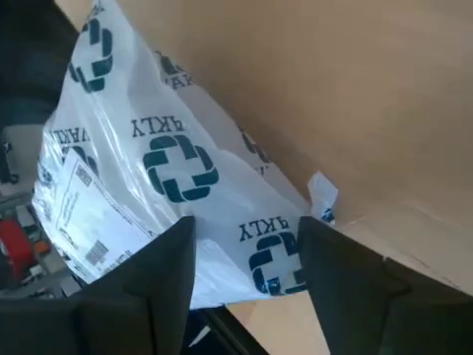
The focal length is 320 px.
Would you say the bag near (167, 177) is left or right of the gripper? left
